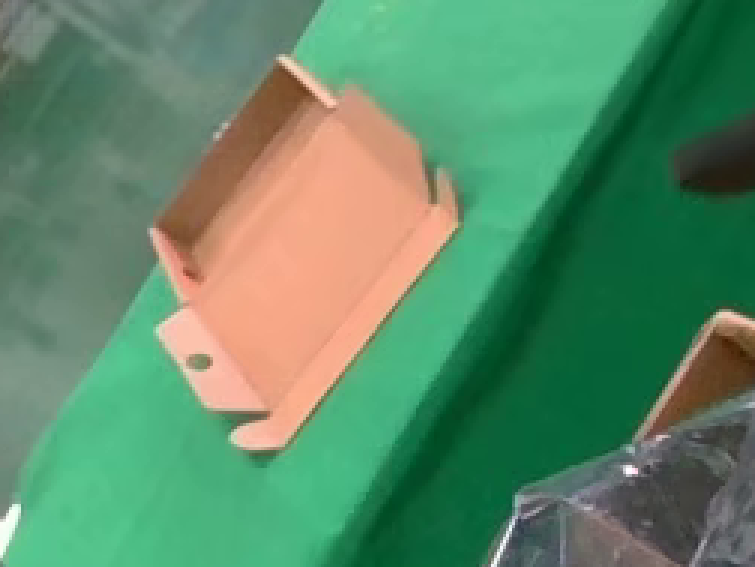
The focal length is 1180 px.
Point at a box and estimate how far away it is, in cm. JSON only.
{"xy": [310, 220], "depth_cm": 108.1}
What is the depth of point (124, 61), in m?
5.021
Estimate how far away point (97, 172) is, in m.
4.594
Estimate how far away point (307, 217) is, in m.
1.084
